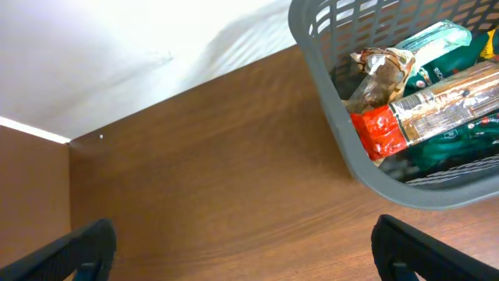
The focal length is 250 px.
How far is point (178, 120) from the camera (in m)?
0.645
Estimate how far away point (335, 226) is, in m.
0.485
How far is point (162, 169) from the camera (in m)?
0.614
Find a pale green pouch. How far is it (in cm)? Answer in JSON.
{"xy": [446, 35], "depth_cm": 41.3}
